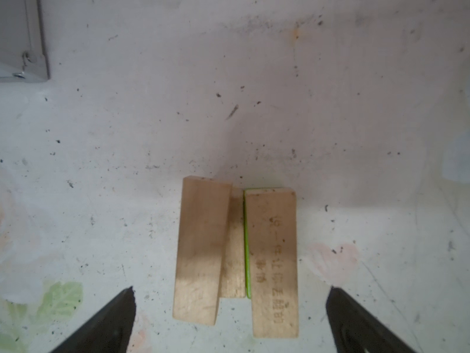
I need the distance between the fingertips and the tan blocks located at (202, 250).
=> 2.6 centimetres
